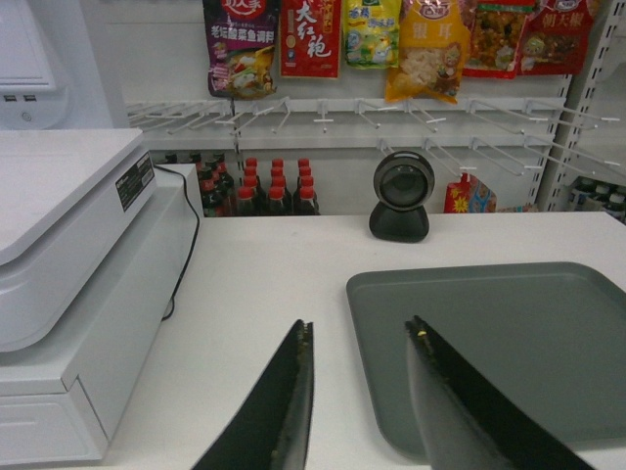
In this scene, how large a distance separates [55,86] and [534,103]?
41.82 inches

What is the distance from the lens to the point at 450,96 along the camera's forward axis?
0.98m

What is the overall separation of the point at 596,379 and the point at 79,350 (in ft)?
1.51

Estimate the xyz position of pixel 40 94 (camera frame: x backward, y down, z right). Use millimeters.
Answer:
(-482, -180, -346)

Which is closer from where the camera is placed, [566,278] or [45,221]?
[45,221]

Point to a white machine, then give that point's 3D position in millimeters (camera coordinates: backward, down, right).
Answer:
(68,246), at (-291, 4, -188)

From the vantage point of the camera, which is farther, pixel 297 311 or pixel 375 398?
pixel 297 311

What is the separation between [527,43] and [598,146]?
378 millimetres

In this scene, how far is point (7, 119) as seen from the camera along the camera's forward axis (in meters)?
0.49

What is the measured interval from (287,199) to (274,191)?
0.03 m

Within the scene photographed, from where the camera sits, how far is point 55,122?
0.50 m

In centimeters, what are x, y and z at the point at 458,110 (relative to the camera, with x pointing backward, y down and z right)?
(-103.9, -34.7, 35.7)

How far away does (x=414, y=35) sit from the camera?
2.986 feet

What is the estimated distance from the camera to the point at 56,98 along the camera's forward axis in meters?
0.49

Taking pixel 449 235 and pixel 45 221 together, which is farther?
pixel 449 235

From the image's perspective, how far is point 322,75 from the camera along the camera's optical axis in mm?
955

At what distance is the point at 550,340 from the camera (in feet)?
1.43

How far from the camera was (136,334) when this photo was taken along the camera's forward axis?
1.238 ft
